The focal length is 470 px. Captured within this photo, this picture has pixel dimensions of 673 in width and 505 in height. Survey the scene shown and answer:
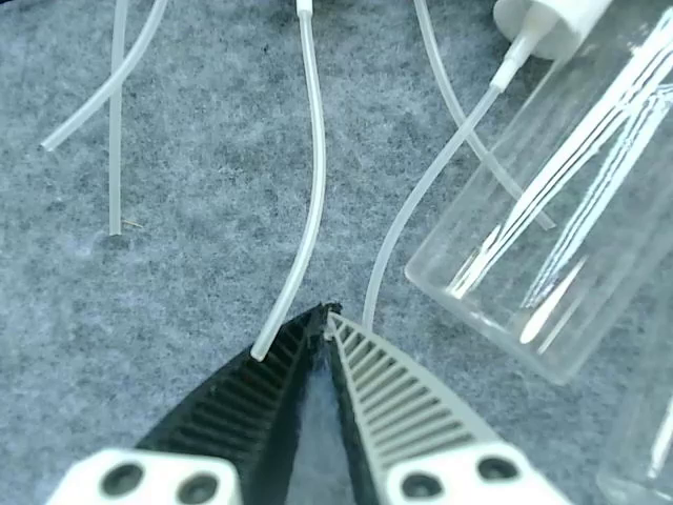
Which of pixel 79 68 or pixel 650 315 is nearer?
pixel 650 315

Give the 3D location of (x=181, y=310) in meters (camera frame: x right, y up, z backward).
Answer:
(-0.045, -0.017, -0.139)

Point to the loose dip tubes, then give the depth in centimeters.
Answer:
(319, 158), 13.6 centimeters

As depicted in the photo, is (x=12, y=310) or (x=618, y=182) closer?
(x=618, y=182)

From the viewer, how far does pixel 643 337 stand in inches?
4.89

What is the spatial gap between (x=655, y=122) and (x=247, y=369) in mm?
121

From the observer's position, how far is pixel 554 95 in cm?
12.8

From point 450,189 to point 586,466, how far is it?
0.081 metres

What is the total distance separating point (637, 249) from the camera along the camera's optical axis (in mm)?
124

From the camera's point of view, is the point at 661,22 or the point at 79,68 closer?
the point at 661,22

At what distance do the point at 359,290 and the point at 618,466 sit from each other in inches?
3.21

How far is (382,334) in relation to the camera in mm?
133

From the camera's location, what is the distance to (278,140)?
13.7 cm

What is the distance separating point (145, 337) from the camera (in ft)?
0.461

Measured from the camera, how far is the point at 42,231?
145 millimetres

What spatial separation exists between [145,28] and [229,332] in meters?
0.094

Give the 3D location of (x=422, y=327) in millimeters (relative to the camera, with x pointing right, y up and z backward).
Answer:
(24, -21, -131)

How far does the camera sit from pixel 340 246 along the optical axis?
0.134 m
